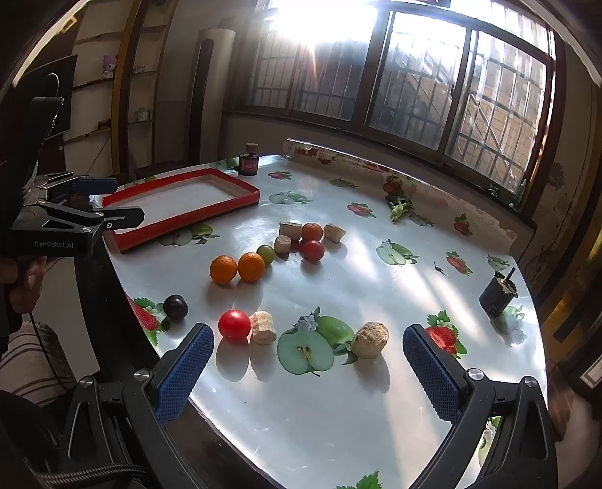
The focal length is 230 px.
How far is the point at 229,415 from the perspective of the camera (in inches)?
6.03

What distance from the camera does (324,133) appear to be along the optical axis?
5.010 feet

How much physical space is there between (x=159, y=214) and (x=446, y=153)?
1568 mm

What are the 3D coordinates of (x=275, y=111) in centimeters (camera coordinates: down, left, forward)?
(-132.9, 27.9, 177.0)

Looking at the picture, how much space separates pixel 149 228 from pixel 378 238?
409 mm

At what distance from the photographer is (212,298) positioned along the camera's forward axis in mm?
253

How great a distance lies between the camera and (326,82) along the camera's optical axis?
4.985ft

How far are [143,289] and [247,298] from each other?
13.7 cm

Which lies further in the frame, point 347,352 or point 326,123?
point 326,123

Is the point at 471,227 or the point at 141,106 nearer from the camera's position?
the point at 471,227

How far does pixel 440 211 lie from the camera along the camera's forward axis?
0.650m

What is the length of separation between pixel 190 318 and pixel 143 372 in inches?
6.91

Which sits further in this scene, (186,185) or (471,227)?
(471,227)

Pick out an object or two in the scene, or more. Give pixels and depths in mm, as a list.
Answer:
- green grape (265,253): 309 mm
- dark plum (175,306): 206 mm
- black cup (497,294): 303 mm

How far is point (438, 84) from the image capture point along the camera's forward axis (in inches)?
41.66

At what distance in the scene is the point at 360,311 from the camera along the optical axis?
28.2cm

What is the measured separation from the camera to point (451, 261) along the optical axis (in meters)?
0.440

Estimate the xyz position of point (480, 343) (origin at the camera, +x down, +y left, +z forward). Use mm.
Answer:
(128, -261, 259)
